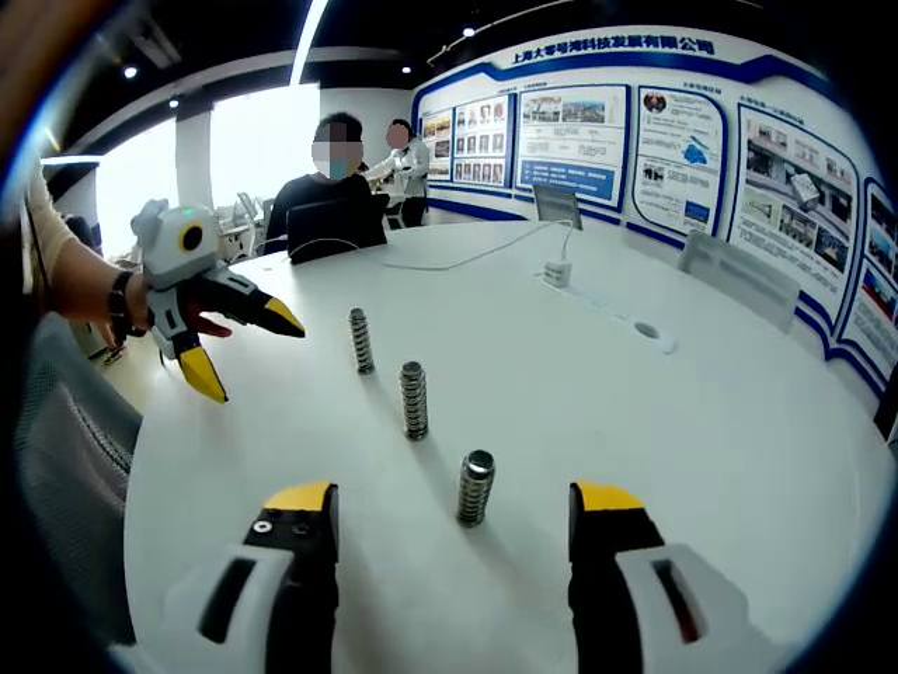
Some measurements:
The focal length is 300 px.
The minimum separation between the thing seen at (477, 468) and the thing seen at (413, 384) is 0.06 m.
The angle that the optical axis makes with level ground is 31°.
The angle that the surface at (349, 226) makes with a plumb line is 11°.
